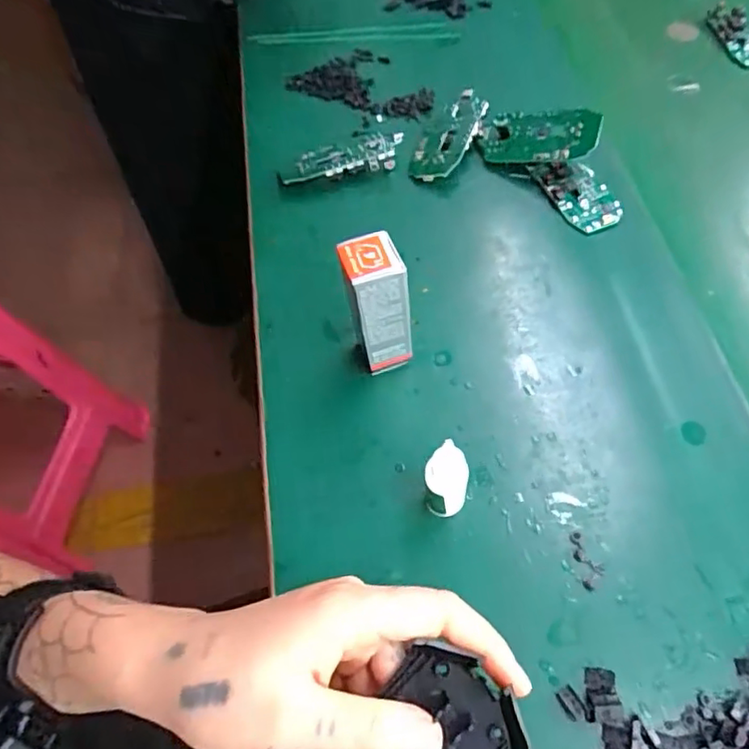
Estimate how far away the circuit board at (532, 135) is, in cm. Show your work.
Edges: (475, 143), (600, 134)
True span ≈ 9.7 cm
Span in the image = √((600 − 475)² + (143 − 134)²) = 125 px
Focal length ≈ 580 px
Depth = focal length × true span ÷ span in the image = 580 × 9.7 ÷ 125 = 45.0 cm
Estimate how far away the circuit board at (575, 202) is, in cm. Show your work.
Edges: (549, 162), (607, 230)
True span ≈ 6.8 cm
Span in the image = √((607 − 549)² + (230 − 162)²) = 89 px
Depth = focal length × true span ÷ span in the image = 580 × 6.8 ÷ 89 = 44.3 cm
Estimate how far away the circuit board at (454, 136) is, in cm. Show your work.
Edges: (477, 94), (418, 182)
True span ≈ 8.5 cm
Span in the image = √((477 − 418)² + (182 − 94)²) = 106 px
Depth = focal length × true span ÷ span in the image = 580 × 8.5 ÷ 106 = 46.5 cm
